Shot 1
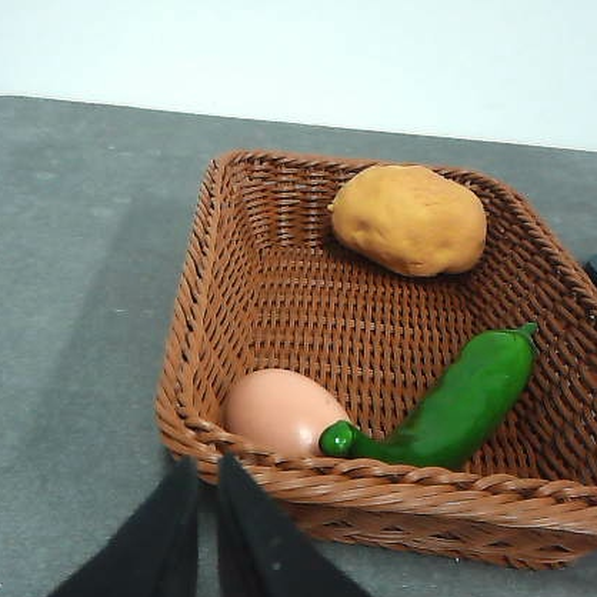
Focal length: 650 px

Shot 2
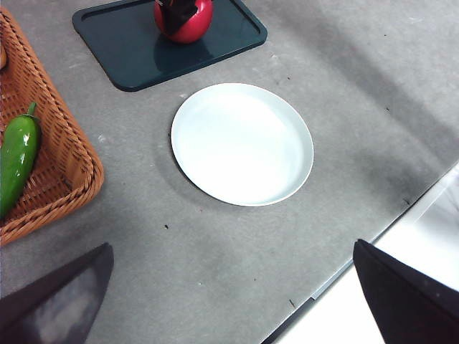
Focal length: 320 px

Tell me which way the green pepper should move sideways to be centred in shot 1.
Left.

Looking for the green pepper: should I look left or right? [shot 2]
Left.

